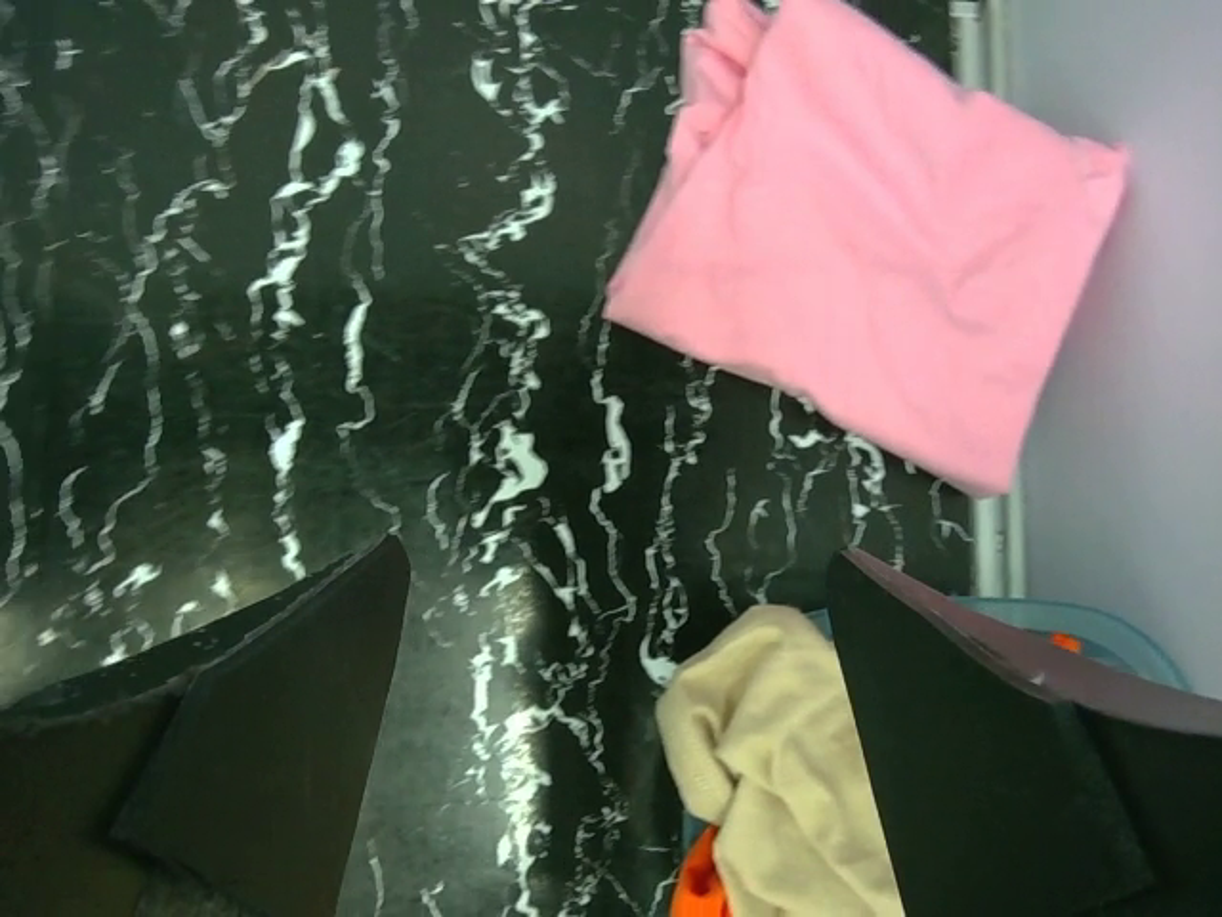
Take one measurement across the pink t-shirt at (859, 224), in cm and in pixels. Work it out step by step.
True size ≈ 23.8 cm
Opposite edges: (670, 134), (1068, 324)
Size in pixels = √((1068 − 670)² + (324 − 134)²) = 441 px
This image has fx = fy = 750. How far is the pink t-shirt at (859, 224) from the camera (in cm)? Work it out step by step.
Distance from the camera = focal length × true size / size in pixels = 750 × 23.8 / 441 = 40.5 cm
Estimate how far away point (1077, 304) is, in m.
0.414
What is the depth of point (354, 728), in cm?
12.1
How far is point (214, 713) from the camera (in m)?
0.080
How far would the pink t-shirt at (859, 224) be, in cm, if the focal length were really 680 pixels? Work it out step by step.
Distance from the camera = focal length × true size / size in pixels = 680 × 23.8 / 441 = 36.7 cm
